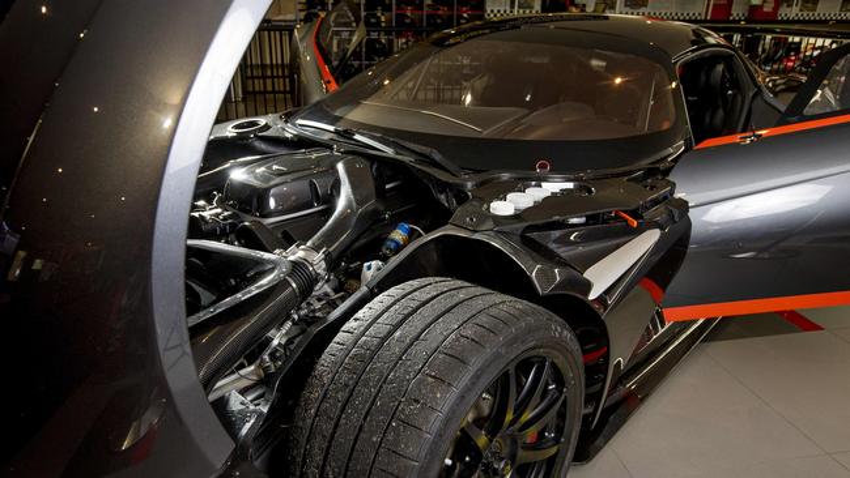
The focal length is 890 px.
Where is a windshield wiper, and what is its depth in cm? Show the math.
Position in the image: (386, 144)
Opposite edges: (297, 119), (462, 169)
Span in the image = √((462 - 297)² + (169 - 119)²) = 172 px
Physical span ≈ 48.4 cm
Distance from the camera = focal length · physical span / span in the image = 890 · 48.4 / 172 = 250.4 cm
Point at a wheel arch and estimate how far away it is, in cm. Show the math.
Position in the image: (494, 278)
Opposite edges: (408, 250), (604, 323)
Span in the image = √((604 - 408)² + (323 - 250)²) = 209 px
Physical span ≈ 49.5 cm
Distance from the camera = focal length · physical span / span in the image = 890 · 49.5 / 209 = 210.8 cm
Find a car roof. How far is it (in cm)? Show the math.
Position in the image: (608, 26)
Opposite edges: (436, 37), (723, 39)
Span in the image = √((723 - 436)² + (39 - 37)²) = 287 px
Physical span ≈ 98.9 cm
Distance from the camera = focal length · physical span / span in the image = 890 · 98.9 / 287 = 306.7 cm
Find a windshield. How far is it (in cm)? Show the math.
Position in the image: (517, 95)
Opposite edges: (307, 109), (676, 98)
Span in the image = √((676 - 307)² + (109 - 98)²) = 369 px
Physical span ≈ 116.3 cm
Distance from the camera = focal length · physical span / span in the image = 890 · 116.3 / 369 = 280.5 cm
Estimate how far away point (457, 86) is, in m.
2.95
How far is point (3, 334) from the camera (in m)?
1.45
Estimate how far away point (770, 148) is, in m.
2.50
